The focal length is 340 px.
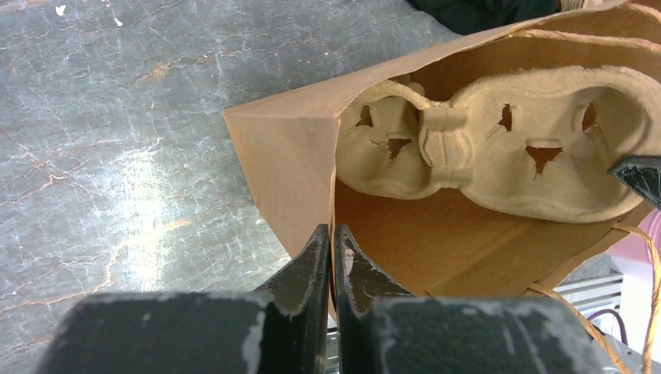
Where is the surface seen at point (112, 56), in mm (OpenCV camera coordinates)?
(-229, -135, 343)

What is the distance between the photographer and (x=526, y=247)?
0.218m

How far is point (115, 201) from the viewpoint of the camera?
0.360 meters

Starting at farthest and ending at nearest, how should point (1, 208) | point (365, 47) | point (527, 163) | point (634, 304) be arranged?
point (634, 304)
point (365, 47)
point (1, 208)
point (527, 163)

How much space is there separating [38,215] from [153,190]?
107 millimetres

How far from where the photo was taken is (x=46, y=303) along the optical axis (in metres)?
0.349

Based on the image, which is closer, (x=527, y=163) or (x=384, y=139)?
(x=527, y=163)

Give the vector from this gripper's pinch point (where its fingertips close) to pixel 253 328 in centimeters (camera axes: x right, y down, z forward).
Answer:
(-0.6, -0.5, -11.8)

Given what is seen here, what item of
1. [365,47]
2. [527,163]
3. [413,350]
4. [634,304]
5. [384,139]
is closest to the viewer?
[413,350]

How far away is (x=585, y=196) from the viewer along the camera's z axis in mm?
202

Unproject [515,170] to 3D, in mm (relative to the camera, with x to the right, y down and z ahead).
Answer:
(120, -12, 223)

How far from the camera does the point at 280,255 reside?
17.17 inches

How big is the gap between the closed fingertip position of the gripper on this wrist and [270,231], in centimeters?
29.2

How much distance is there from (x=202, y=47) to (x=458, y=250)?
33.6cm

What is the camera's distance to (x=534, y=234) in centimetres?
22.4

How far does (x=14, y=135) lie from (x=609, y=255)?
3.229 feet

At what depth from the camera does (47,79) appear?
0.326m

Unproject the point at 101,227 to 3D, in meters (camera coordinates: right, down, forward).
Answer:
(-0.251, 0.043, 0.359)

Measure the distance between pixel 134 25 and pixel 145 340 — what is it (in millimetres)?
412

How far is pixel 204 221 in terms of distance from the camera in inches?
15.61

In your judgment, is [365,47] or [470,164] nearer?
[470,164]

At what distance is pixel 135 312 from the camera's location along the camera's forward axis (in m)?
0.032

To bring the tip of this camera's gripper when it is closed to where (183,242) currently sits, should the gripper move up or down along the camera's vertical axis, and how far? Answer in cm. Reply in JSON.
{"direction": "down", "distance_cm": 4.5}

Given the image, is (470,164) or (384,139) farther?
(384,139)

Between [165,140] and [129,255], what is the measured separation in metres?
0.134

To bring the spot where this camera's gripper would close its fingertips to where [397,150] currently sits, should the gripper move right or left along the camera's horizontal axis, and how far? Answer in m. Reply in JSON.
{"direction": "right", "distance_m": 0.050}

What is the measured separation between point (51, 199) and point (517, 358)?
17.12 inches
